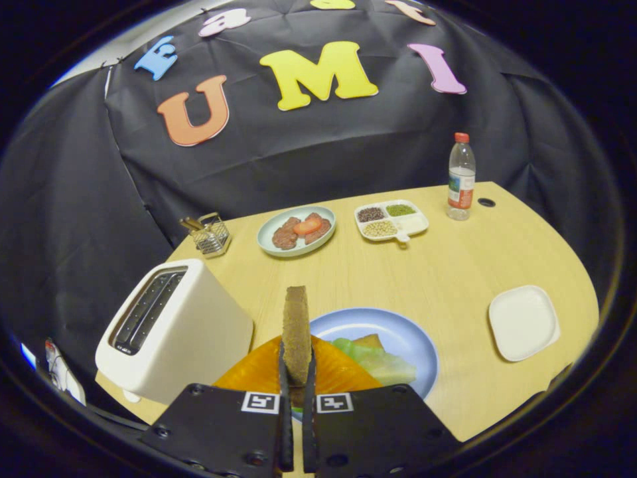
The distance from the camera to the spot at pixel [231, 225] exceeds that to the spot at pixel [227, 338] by 19 in.
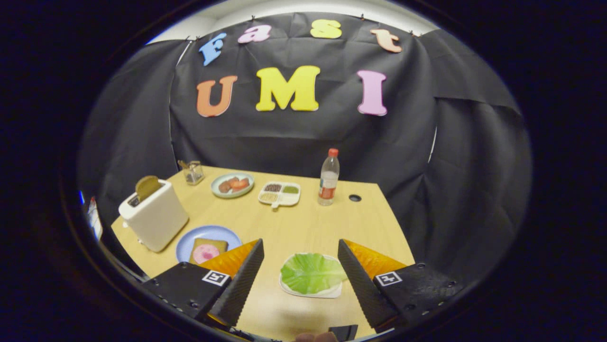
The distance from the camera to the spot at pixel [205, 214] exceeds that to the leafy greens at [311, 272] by 6 in.
